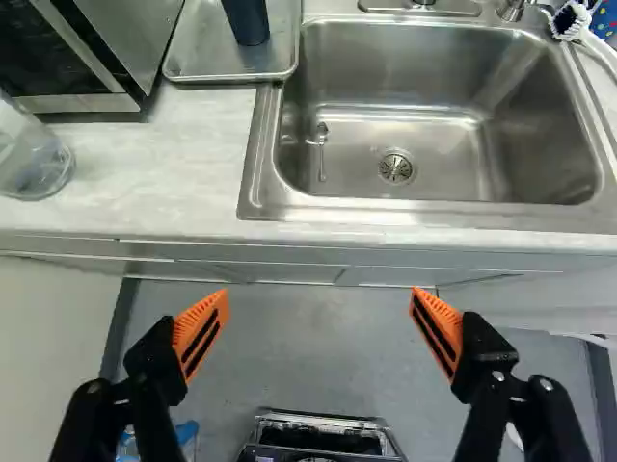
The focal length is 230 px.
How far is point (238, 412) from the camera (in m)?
1.001
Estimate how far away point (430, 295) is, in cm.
15.9
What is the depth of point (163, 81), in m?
0.420
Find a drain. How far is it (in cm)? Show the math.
Pixel: (397, 170)
Edge pixels: (387, 149), (402, 183)
Size in the image = √((402 − 387)² + (183 − 149)²) = 37 px
Real size ≈ 10.3 cm
Distance from the camera = focal length × real size ÷ size in the image = 230 × 10.3 ÷ 37 = 64.0 cm
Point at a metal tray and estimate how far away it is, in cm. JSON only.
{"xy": [204, 53], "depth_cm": 42.7}
